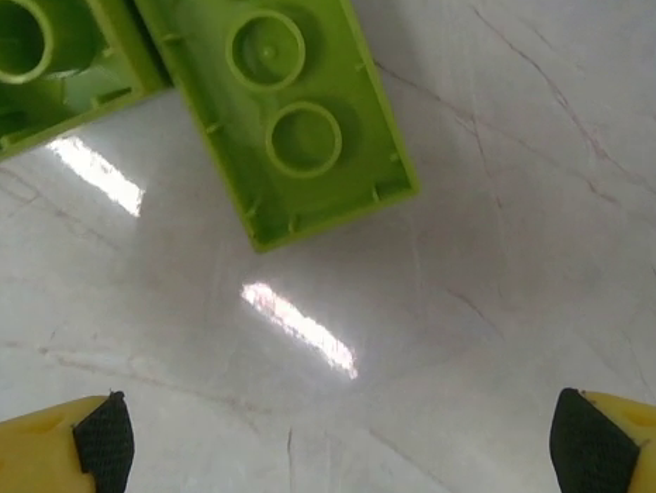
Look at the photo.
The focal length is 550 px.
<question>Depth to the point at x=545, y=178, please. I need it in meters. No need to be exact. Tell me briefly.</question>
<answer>Estimated at 0.11 meters.</answer>
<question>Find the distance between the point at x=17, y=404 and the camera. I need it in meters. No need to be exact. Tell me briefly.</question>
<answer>0.13 meters from the camera.</answer>
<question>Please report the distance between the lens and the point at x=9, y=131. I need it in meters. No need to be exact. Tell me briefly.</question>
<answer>Looks like 0.09 meters.</answer>
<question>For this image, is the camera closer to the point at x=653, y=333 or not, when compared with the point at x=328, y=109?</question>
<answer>No.</answer>
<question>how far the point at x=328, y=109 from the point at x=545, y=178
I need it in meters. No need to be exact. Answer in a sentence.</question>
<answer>The distance is about 0.05 meters.</answer>
